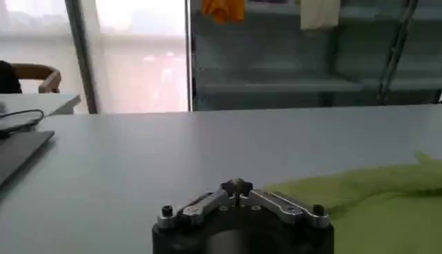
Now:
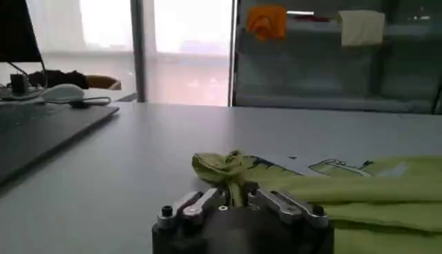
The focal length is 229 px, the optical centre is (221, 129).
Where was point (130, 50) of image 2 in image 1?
[67, 31]
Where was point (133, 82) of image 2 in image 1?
[76, 70]
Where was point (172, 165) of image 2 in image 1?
[127, 233]
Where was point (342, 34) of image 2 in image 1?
[301, 17]
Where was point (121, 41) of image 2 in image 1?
[53, 21]
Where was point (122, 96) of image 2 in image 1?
[59, 105]
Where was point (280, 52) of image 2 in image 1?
[238, 33]
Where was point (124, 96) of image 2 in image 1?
[62, 104]
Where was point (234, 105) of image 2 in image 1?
[194, 96]
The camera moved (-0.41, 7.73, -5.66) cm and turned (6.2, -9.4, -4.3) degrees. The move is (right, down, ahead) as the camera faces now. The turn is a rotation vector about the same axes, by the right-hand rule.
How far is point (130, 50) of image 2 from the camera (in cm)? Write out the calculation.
In image 1: (67, 31)
Lens distortion: small
Corrected for the turn = (67, 31) rotated by (-6.2, 9.4, 4.3) degrees = (127, 57)
Shift in y = 57 - 50 = 7 px, too small to triangulate
Depth: about 170.2 cm
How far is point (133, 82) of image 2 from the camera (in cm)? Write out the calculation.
In image 1: (76, 70)
Lens distortion: small
Corrected for the turn = (76, 70) rotated by (-6.2, 9.4, 4.3) degrees = (130, 91)
Shift in y = 91 - 82 = 9 px, too small to triangulate
Depth: about 177.3 cm
